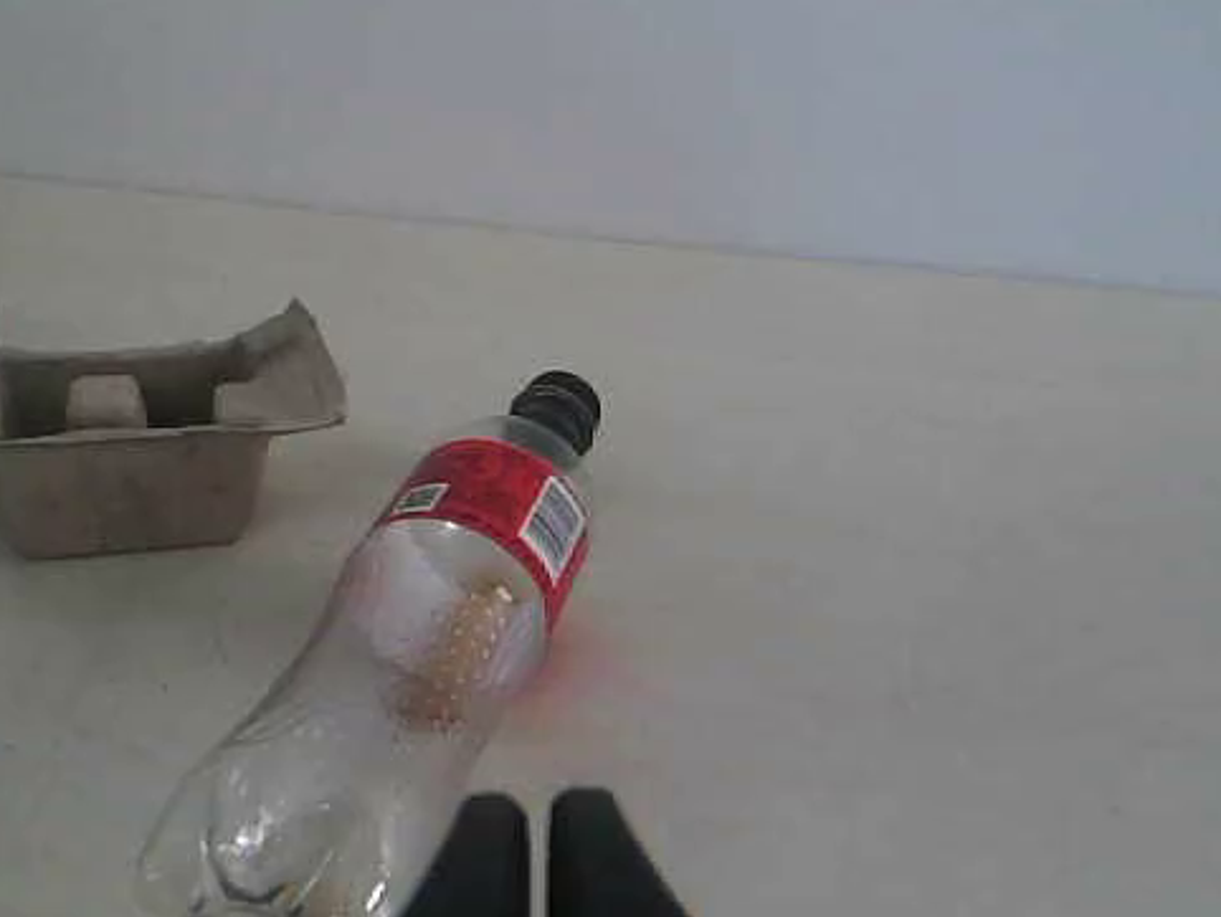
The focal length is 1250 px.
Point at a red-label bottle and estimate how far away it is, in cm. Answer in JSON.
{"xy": [406, 659], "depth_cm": 32.8}
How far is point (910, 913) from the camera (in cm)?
32.8
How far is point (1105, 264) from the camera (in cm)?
65.4
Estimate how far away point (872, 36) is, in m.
0.593
